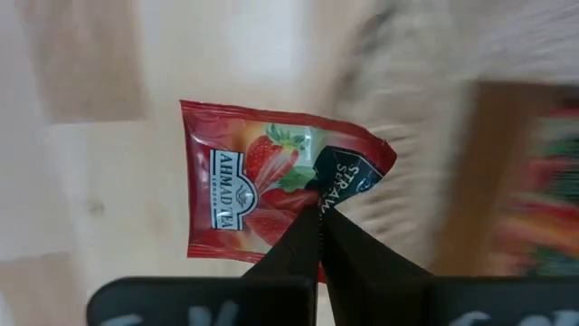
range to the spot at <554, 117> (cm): 18
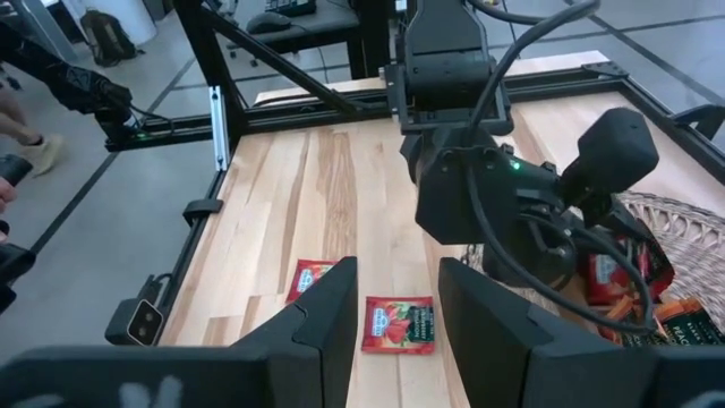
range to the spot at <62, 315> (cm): 153
